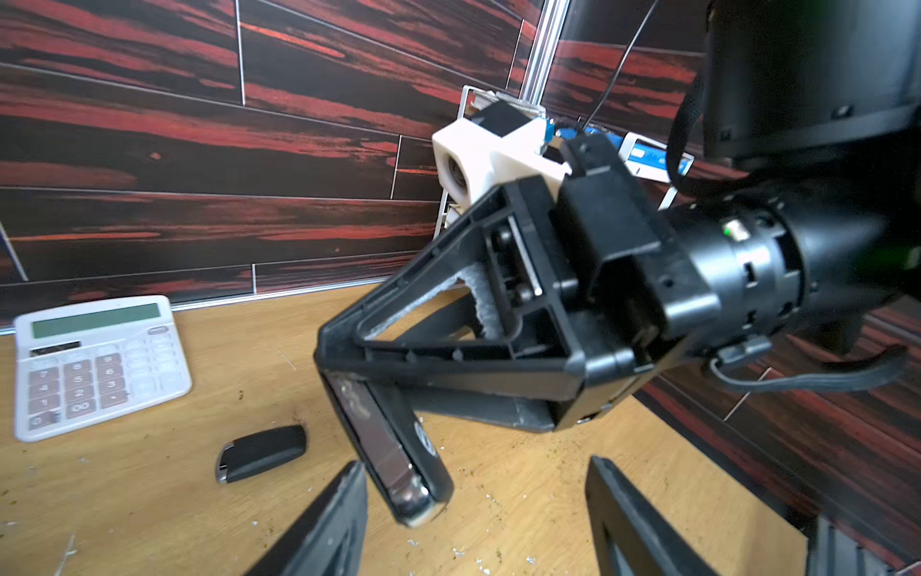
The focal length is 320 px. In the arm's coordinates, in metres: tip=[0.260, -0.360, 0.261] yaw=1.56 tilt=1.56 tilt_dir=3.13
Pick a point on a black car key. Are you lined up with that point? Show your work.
Black car key: at (399, 448)
Spot straight below the gripper: below the image
Error right in the image ≈ -0.022 m
Error up in the image ≈ 0.003 m
Image right, in the arm's axes = (cos(yaw), sin(yaw)) = (cos(1.56), sin(1.56)) = (0.011, 1.000)
Image up, in the arm's axes = (-sin(yaw), cos(yaw)) = (-1.000, 0.011)
Move = error right · image right + error up · image up = -0.022 · (0.011, 1.000) + 0.003 · (-1.000, 0.011) = (-0.003, -0.022) m
Target = tip + move = (0.260, -0.360) + (-0.003, -0.022) = (0.257, -0.382) m
Distance to move = √((-0.003)² + (-0.022)²) = 0.022 m
Lined up (within 0.02 m)? 0.022 ≥ 0.02, so no
